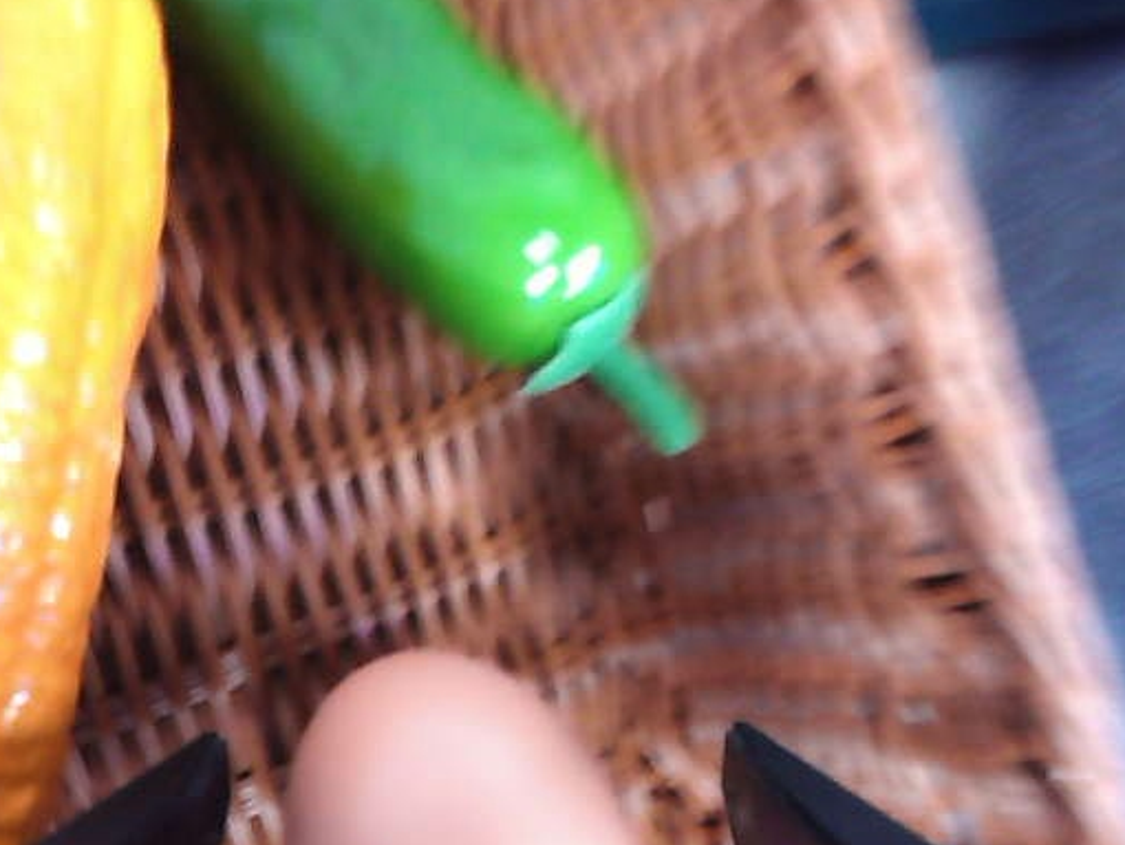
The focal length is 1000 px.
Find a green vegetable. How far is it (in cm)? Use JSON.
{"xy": [455, 177], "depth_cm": 12.3}
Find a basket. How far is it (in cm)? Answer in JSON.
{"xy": [848, 574], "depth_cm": 13.2}
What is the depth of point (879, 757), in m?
0.14
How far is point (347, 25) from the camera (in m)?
0.12
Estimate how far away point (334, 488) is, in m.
0.15
